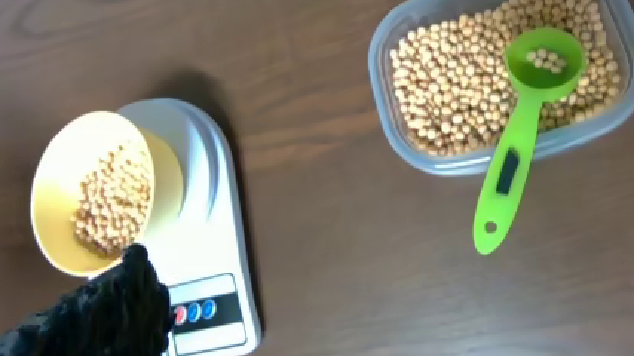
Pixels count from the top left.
(1) gripper to the scale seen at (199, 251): go left or go right?
Solution: left
(2) gripper to the yellow bowl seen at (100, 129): go left or go right?
Solution: left
(3) gripper to the scoop seen at (542, 85): go left or go right?
Solution: right
(4) Tell me whether the jaws would still fall short of the scoop seen at (542, 85) once pushed 40 cm along their axis. Reply YES or NO.
Solution: NO
